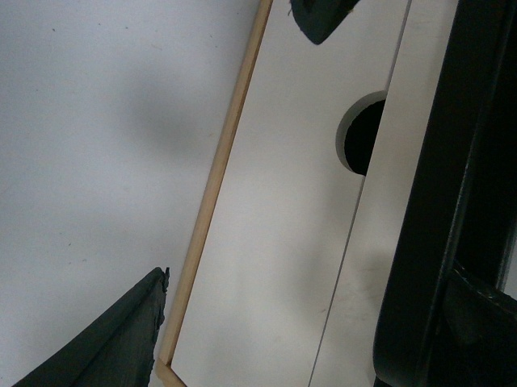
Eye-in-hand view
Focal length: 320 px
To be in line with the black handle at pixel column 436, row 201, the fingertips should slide 4.0 cm right.
